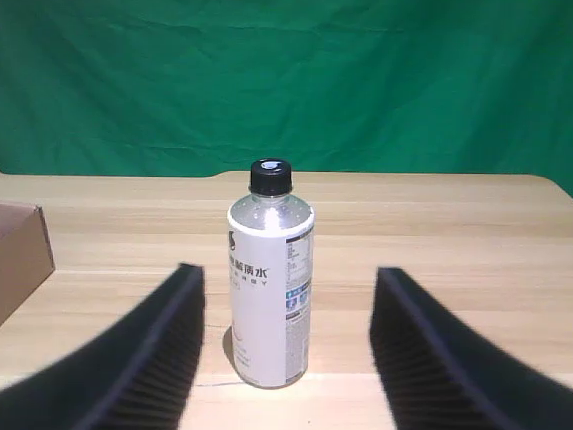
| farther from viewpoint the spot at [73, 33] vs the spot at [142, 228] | The spot at [73, 33]. |
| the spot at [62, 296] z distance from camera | 52 cm. |
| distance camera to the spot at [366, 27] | 91 cm. |
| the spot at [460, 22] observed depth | 89 cm. |
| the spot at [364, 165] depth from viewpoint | 105 cm. |
